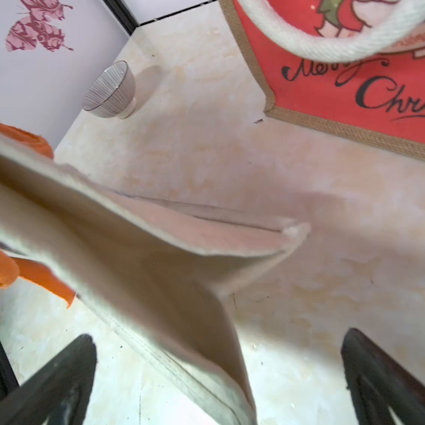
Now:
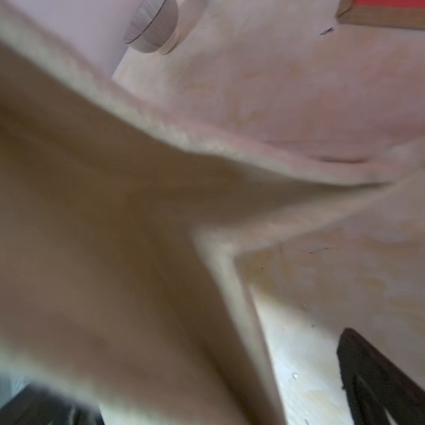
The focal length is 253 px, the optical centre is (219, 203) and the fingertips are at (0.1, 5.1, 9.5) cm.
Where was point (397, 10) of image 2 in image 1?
[304, 115]
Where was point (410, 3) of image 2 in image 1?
[311, 112]
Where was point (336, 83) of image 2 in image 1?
[267, 163]
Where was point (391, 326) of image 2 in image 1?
[317, 354]
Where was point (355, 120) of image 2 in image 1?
[281, 193]
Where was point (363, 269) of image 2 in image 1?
[295, 312]
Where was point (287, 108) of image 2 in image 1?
[232, 180]
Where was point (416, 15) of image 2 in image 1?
[315, 121]
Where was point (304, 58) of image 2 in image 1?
[243, 140]
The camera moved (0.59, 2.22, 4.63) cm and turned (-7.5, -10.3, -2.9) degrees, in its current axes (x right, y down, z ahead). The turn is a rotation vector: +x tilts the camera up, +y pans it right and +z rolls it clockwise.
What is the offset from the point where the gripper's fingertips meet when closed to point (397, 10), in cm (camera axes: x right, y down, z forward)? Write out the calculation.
Same point in image 1: (304, 115)
Lens distortion: small
Corrected for the turn = (304, 115) rotated by (7.5, 10.3, 2.9) degrees = (372, 72)
Shift in y = 72 − 10 = 62 px
Pixels from centre = 72 − 203 = -131 px
Depth = (focal length × move down − pixels from centre × move ahead) / shift = (253 × 2.22 − (-131) × 4.63) / 62 = (561.66 − (-606.53)) / 62 = 1168.19 / 62 = 18.8 cm
Right of the camera ≈ 13.3 cm
Down from the camera ≈ -13.4 cm
Offset = (right, down, depth) − fingertips = (13.3, -13.4, 18.8) − (0.1, 5.1, 9.5) = (13.2, -18.5, 9.3) cm
Would the fingertips close on that exact spot? no
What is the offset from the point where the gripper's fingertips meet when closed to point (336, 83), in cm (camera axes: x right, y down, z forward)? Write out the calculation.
Same point in image 1: (267, 163)
Lens distortion: small, but non-square pixels can throw off triangulation
Depth ≈ 21.8 cm
Right of the camera ≈ 10.1 cm
Down from the camera ≈ -9.6 cm
Offset = (right, down, depth) − fingertips = (10.1, -9.6, 21.8) − (0.1, 5.1, 9.5) = (10.0, -14.7, 12.3) cm
Would the fingertips close on that exact spot? no
